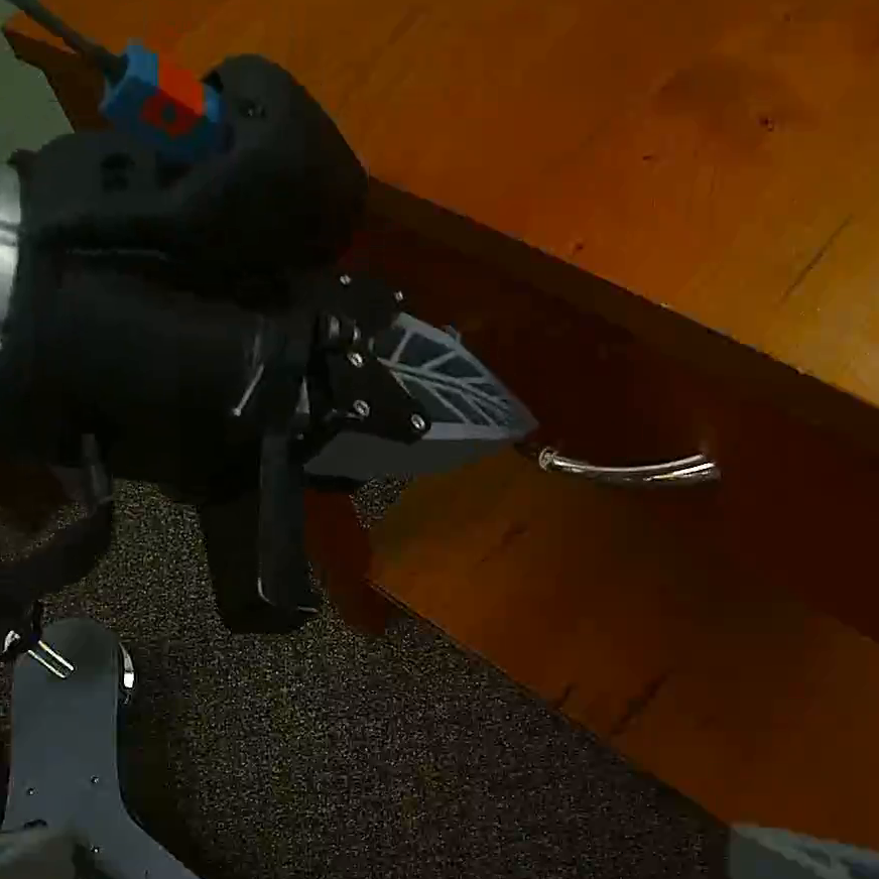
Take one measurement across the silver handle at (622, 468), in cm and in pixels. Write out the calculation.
Actual size ≈ 6.1 cm
Endpoints: (535, 464), (720, 473)
Size in the image = √((720 - 535)² + (473 - 464)²) = 185 px
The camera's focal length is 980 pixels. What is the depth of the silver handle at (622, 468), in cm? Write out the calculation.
Depth = focal length · actual size / size in the image = 980 · 6.1 / 185 = 32.3 cm
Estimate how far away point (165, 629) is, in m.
0.950
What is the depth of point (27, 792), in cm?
80.1
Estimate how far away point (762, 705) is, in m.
0.706
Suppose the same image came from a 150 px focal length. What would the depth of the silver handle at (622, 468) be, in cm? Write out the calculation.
Depth = focal length · actual size / size in the image = 150 · 6.1 / 185 = 4.9 cm
